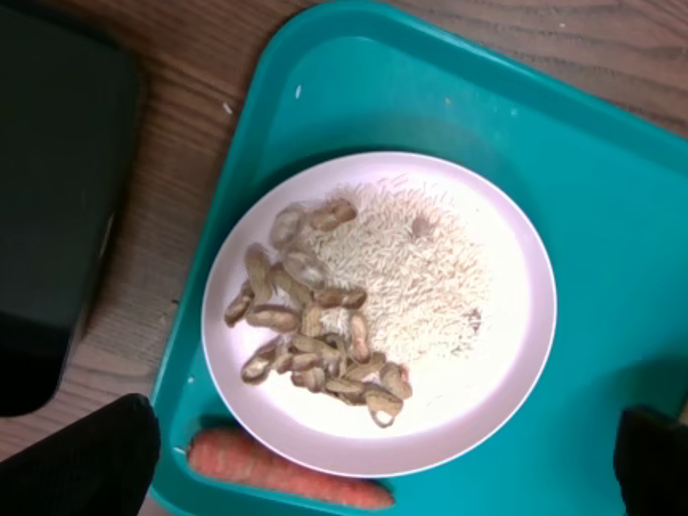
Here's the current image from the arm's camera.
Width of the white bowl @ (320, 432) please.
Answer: 18.5cm, roughly.
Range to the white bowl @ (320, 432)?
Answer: 29.7cm from the camera.
